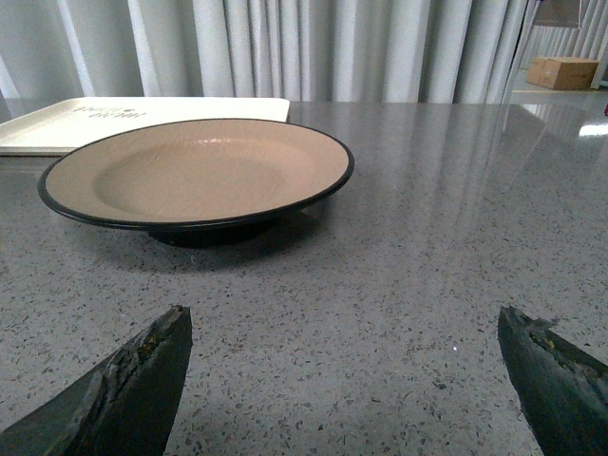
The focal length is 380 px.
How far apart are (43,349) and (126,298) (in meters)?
0.047

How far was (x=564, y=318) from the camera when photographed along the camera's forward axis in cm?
20.7

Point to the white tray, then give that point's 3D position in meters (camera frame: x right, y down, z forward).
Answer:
(57,129), at (-0.359, -0.150, 0.545)

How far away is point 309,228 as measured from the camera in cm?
29.1

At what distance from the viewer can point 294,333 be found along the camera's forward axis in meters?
0.196

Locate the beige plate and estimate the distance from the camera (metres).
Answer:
[199, 170], 0.341 metres

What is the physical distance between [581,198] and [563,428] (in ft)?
1.106

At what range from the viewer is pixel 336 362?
180mm

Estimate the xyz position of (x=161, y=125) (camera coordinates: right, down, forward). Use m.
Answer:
(-0.133, -0.099, 0.351)

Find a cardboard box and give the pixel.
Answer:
[561,72]

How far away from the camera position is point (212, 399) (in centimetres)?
16.3

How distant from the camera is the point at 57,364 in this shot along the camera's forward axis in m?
0.179

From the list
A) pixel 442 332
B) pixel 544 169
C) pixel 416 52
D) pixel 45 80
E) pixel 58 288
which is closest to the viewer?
pixel 442 332

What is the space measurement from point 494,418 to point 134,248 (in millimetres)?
238

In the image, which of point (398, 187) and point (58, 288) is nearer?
point (58, 288)

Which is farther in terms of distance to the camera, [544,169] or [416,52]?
[416,52]

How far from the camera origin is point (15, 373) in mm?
175

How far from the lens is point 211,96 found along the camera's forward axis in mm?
710

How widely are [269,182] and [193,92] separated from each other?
0.521 meters

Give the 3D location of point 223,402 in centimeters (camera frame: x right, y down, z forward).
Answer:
(-3.5, 7.3, 16.2)
